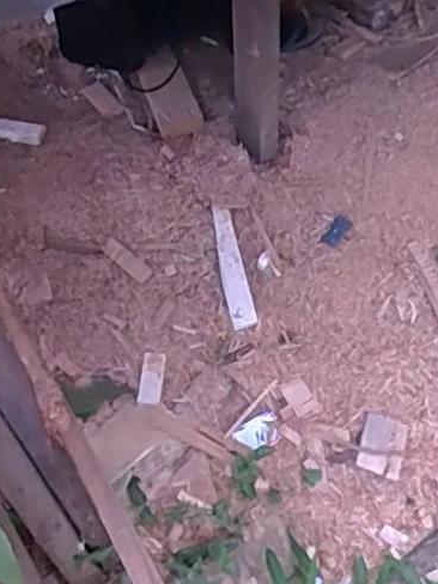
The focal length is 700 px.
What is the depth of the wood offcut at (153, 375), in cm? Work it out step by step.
Opposite edges: (156, 352), (148, 404)
Actual size ≈ 9.8 cm
Size in pixels = √((156 − 148)² + (404 − 352)²) = 53 px
Distance = focal length × actual size / size in pixels = 700 × 9.8 / 53 = 129.4 cm
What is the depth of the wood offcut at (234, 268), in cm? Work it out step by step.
Opposite edges: (214, 206), (246, 328)
Actual size ≈ 24.3 cm
Size in pixels = √((246 − 214)² + (328 − 206)²) = 126 px
Distance = focal length × actual size / size in pixels = 700 × 24.3 / 126 = 135.0 cm
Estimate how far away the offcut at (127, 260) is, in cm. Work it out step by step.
Opposite edges: (105, 242), (149, 277)
Actual size ≈ 10.7 cm
Size in pixels = √((149 − 105)² + (277 − 242)²) = 56 px
Distance = focal length × actual size / size in pixels = 700 × 10.7 / 56 = 133.7 cm
